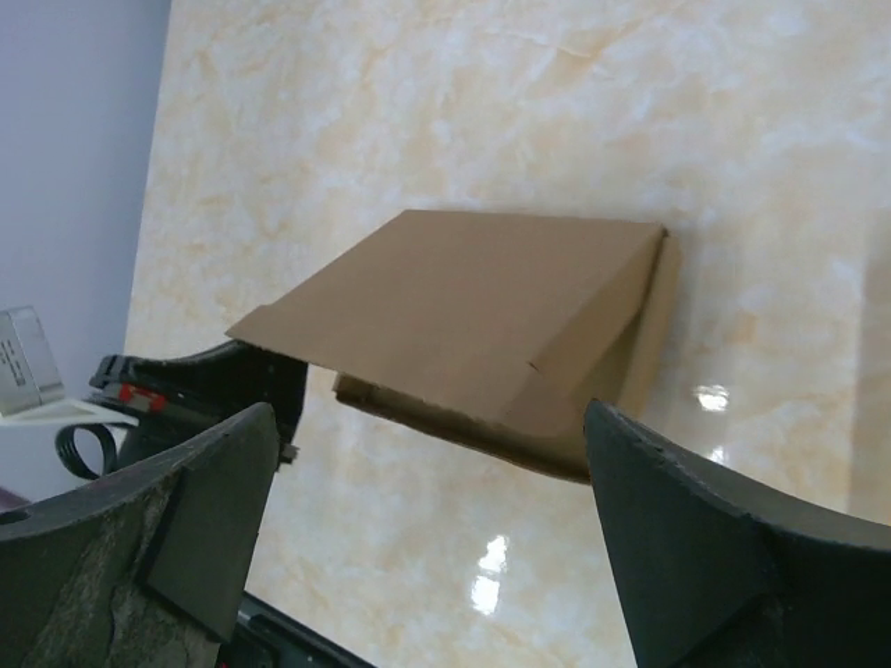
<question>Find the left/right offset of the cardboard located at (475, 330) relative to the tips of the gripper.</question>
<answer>right by 17 mm</answer>
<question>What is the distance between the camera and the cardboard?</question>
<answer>~245 mm</answer>
